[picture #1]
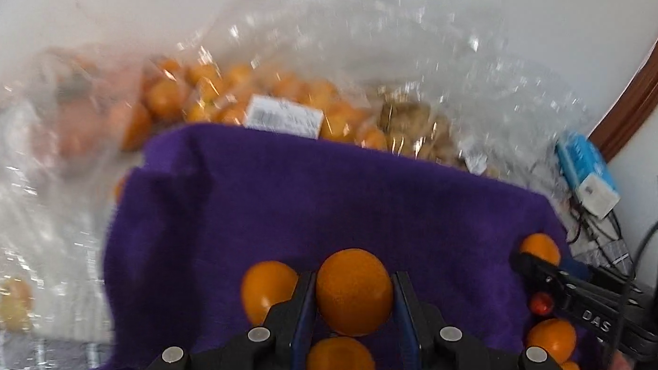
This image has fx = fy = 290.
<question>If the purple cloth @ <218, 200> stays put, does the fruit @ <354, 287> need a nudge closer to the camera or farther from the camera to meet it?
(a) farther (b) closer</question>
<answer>a</answer>
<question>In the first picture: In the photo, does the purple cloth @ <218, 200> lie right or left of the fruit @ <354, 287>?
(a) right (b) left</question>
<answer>b</answer>
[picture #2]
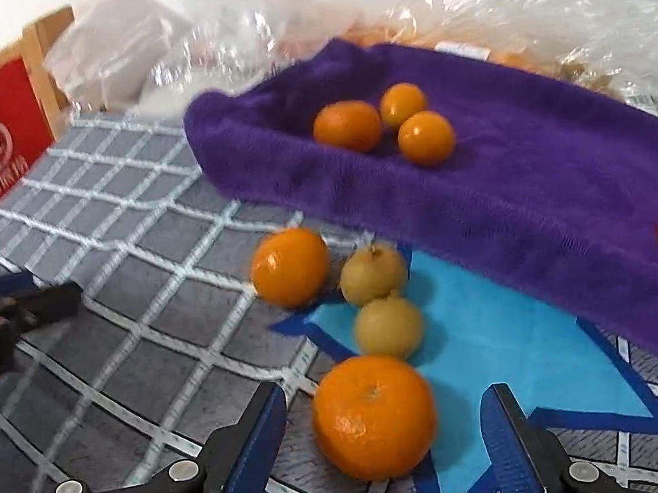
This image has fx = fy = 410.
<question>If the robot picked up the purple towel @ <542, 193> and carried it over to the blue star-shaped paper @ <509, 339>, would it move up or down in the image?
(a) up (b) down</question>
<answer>b</answer>
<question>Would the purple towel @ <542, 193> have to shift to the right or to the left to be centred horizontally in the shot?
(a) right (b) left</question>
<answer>b</answer>
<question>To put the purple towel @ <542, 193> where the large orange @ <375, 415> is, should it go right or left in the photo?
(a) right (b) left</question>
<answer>b</answer>
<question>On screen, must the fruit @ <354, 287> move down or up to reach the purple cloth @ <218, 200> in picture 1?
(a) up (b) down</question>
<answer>a</answer>
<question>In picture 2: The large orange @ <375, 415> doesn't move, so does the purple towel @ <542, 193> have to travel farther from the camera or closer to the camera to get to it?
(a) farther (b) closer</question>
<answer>b</answer>
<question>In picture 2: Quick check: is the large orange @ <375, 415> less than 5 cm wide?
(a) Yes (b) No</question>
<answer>a</answer>
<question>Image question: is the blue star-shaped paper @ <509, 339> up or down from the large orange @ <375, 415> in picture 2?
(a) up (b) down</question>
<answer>a</answer>
